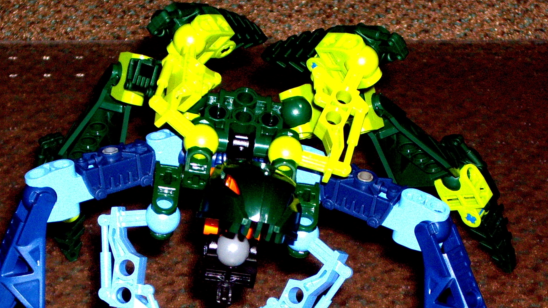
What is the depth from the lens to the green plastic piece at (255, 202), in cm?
63.3
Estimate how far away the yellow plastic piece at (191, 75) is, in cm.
65.9
